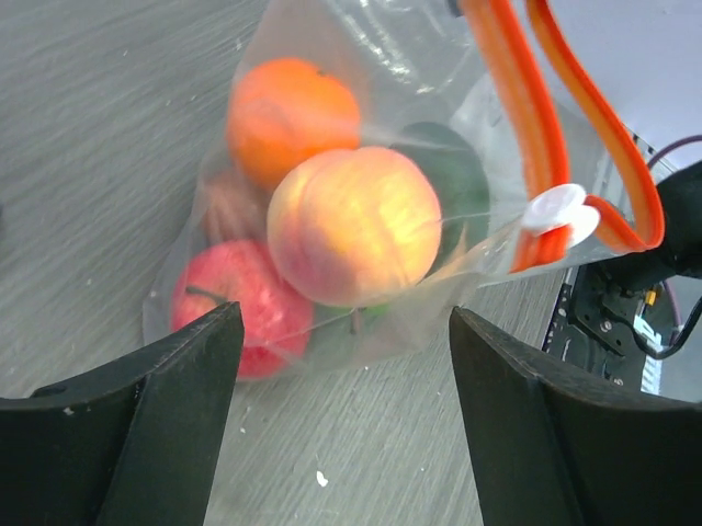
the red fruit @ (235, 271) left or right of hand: left
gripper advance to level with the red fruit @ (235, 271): 0.05m
